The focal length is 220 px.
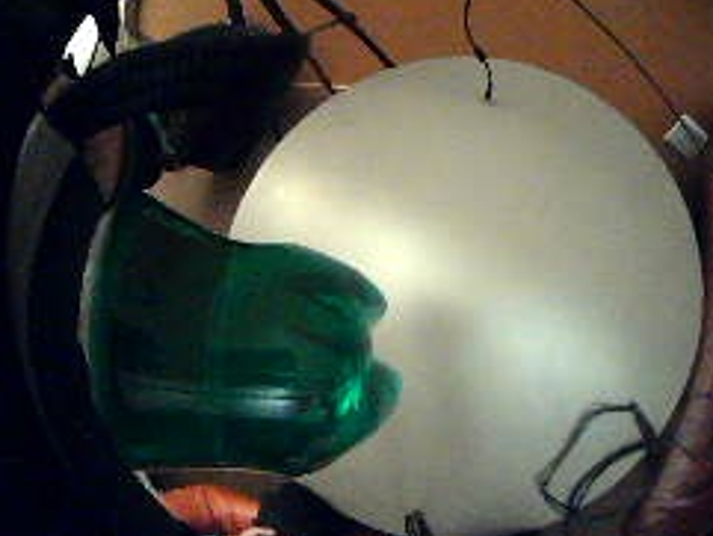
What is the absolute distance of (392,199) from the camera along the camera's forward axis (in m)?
0.30

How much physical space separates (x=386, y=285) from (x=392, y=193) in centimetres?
12.8

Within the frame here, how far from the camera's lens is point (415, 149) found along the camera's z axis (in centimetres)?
29.6

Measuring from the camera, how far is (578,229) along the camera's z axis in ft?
0.59

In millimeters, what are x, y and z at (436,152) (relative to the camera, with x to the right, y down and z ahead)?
(108, -167, 281)

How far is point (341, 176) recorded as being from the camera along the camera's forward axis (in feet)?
1.12

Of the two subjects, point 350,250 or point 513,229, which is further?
point 350,250

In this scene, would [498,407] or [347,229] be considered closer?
[498,407]

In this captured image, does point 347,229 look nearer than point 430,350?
No

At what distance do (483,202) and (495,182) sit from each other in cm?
3.6

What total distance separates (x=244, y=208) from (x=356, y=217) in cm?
26.7

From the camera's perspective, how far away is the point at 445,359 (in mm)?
234

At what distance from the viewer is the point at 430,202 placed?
0.895ft

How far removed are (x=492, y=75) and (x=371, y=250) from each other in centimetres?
38.5

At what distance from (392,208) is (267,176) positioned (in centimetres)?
28.2

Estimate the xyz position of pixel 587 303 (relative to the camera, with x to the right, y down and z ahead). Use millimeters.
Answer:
(259, 46, 166)

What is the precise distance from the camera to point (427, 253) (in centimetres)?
26.4

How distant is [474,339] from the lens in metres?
0.22

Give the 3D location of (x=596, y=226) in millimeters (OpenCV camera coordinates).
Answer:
(289, -50, 169)

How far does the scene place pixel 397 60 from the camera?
2.963 feet

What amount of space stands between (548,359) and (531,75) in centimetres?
47.6
